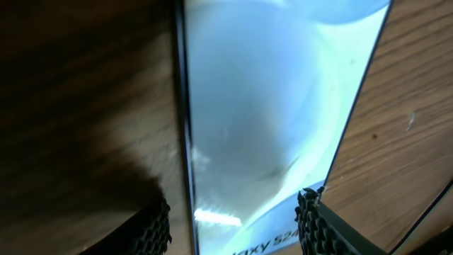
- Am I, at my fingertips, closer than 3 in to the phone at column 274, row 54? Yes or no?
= yes
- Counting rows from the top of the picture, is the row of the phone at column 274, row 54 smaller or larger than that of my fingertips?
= smaller
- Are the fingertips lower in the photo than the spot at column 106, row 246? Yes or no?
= no
